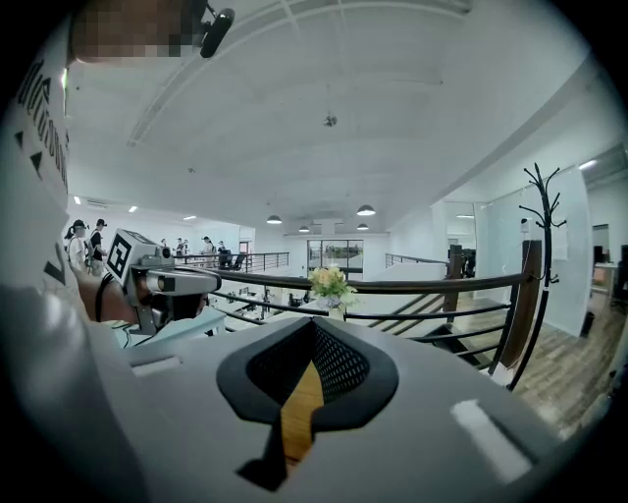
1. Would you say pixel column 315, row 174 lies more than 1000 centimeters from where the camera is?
No.
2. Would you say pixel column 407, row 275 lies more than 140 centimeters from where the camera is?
Yes.
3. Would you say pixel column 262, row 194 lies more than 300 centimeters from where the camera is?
Yes.
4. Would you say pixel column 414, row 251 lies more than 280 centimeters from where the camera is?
Yes.
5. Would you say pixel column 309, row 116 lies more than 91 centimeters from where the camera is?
Yes.
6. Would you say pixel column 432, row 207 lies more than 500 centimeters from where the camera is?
No.
